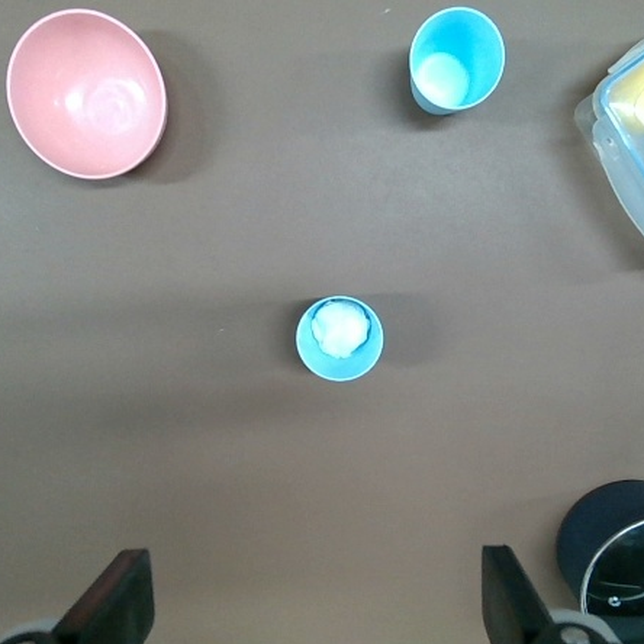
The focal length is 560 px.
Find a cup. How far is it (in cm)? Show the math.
Location: (457, 50)
Opposite edges: (409, 60), (504, 60)
Apparent size = 504 − 409 = 95 px
Actual size ≈ 8.2 cm
Distance from the camera = focal length × actual size ÷ apparent size = 560 × 8.2 ÷ 95 = 48.3 cm
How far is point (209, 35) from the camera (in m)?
0.514
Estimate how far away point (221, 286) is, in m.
0.567
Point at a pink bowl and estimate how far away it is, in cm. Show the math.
Location: (86, 90)
Opposite edges: (14, 118), (158, 69)
Apparent size = √((158 − 14)² + (118 − 69)²) = 152 px
Actual size ≈ 13.2 cm
Distance from the camera = focal length × actual size ÷ apparent size = 560 × 13.2 ÷ 152 = 48.6 cm
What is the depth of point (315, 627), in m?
0.656
